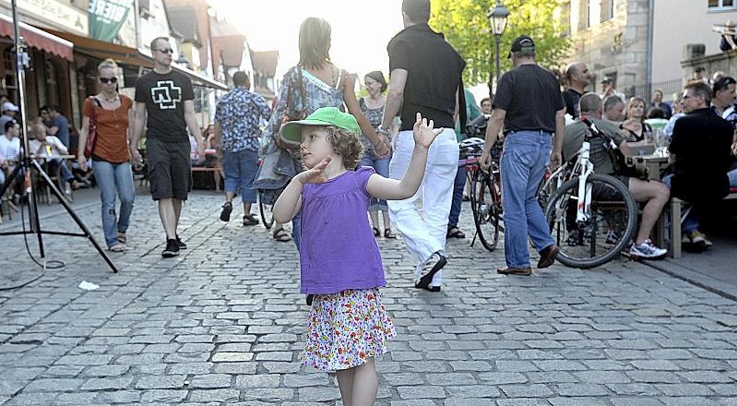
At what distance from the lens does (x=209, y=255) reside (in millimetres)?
7090

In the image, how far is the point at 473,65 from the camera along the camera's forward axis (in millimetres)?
29805

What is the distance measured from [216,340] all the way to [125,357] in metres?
0.52

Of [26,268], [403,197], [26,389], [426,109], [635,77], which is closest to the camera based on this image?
[403,197]

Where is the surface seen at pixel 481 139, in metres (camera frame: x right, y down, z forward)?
(1.20, -0.67, 7.71)

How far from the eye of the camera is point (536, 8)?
30.3 m

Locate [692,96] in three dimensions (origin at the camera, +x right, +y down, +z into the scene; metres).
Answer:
(2.84, -0.94, 6.38)

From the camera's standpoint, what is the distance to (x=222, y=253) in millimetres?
7216

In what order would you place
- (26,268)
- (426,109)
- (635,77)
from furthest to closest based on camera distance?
(635,77) → (26,268) → (426,109)

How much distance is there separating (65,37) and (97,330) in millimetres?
12089

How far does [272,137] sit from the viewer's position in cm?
486

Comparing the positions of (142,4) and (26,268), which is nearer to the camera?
(26,268)

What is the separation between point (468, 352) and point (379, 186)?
1512 millimetres

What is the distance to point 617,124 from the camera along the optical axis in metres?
7.01

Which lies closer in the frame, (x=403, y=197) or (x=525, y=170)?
(x=403, y=197)

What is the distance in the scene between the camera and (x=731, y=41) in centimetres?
1800

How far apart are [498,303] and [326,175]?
8.35 feet

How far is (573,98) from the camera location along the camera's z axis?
824 cm

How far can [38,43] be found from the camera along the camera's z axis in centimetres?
1127

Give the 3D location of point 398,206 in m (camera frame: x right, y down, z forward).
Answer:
(0.22, 0.02, 5.33)

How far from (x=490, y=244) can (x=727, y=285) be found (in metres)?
2.36

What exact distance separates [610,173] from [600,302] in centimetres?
199

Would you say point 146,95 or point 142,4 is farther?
point 142,4
